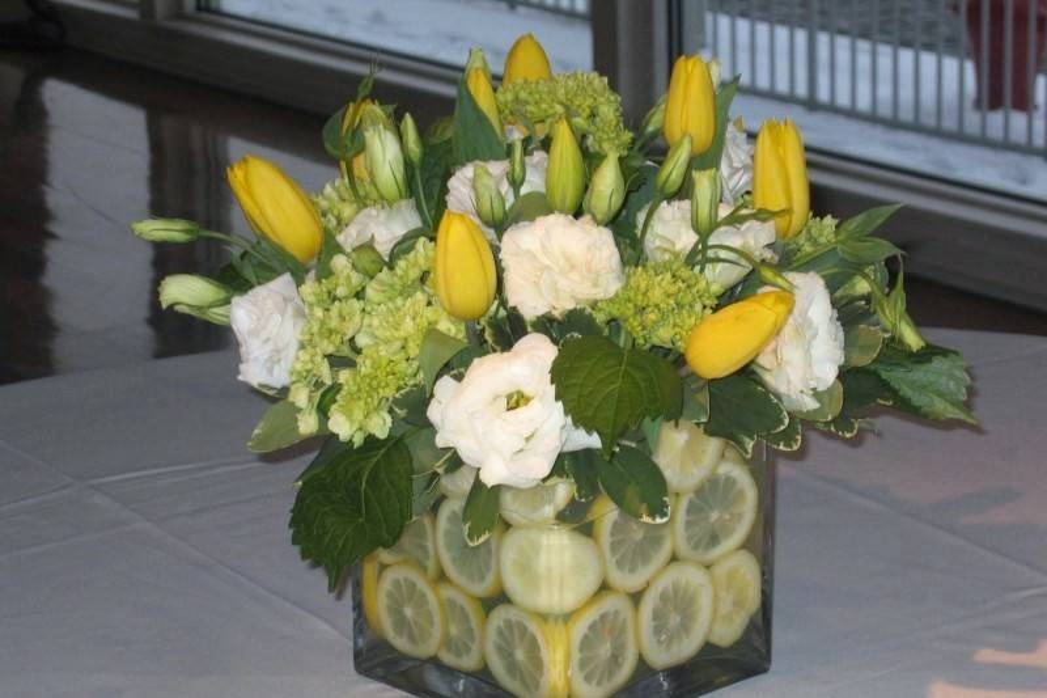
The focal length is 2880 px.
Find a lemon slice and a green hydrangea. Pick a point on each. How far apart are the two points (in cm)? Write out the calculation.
Lemon slice: at (675, 614), depth ≈ 143.0 cm
Green hydrangea: at (571, 105), depth ≈ 148.8 cm
Offset in the image plane ≈ 26.3 cm
Depth offset = 148.8 - 143.0 = 5.8 cm
Total distance = √(offset in the image plane² + depth offset²) = √(26.3² + 5.8²) = 26.9 cm
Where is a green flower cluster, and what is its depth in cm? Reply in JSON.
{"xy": [365, 342], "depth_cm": 135.8}
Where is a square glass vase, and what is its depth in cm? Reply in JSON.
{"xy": [576, 593], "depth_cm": 139.1}
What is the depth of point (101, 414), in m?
1.929
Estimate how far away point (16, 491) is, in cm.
177.3
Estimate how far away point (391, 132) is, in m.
1.427
